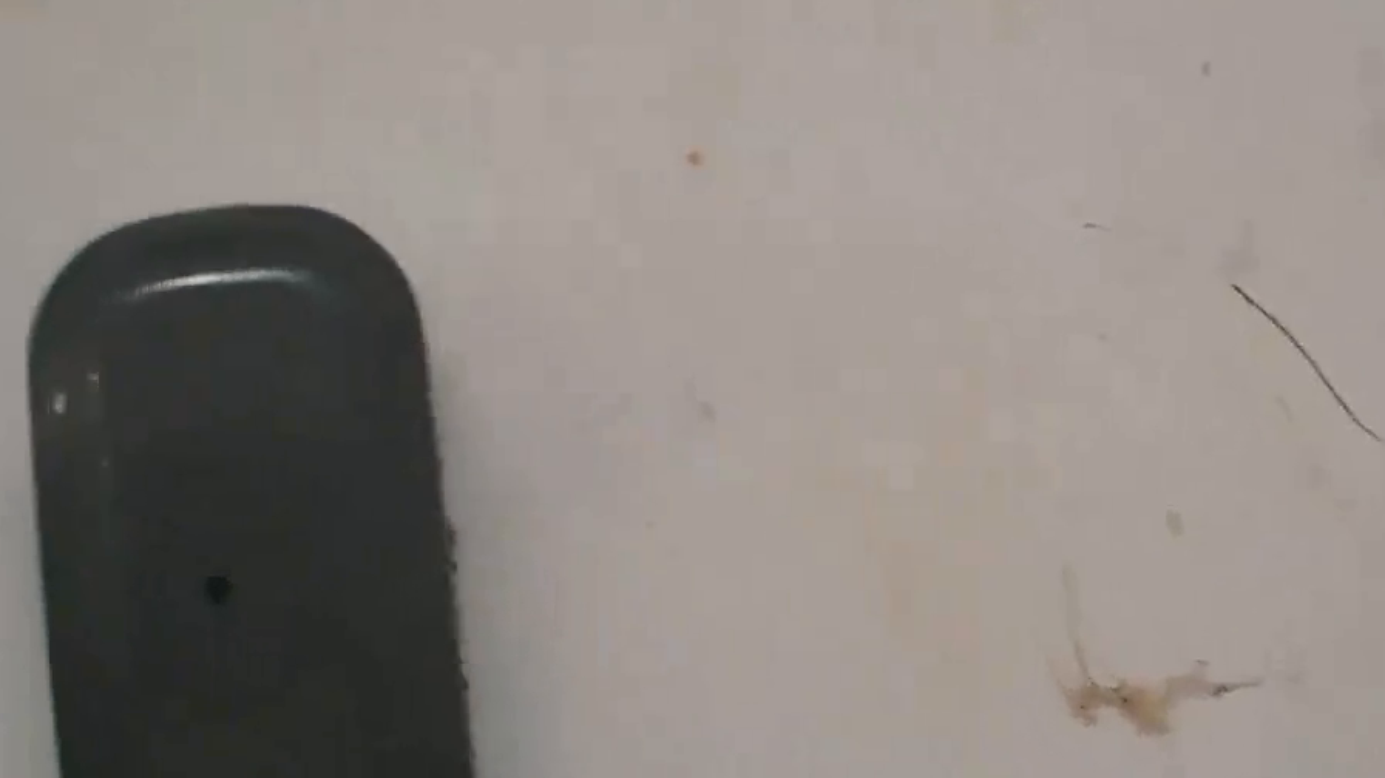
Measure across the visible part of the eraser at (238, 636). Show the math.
Physical size ≈ 6.3 cm
Edges: (47, 655), (461, 614)
Apparent size = √((461 - 47)² + (655 - 614)²) = 416 px
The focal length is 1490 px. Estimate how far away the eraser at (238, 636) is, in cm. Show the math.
Depth = focal length × physical size / apparent size = 1490 × 6.3 / 416 = 22.6 cm
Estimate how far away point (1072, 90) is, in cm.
27.4
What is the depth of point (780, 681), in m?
0.258
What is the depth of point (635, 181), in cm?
26.3
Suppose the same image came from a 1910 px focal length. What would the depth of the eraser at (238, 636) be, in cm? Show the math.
Depth = focal length × physical size / apparent size = 1910 × 6.3 / 416 = 28.9 cm
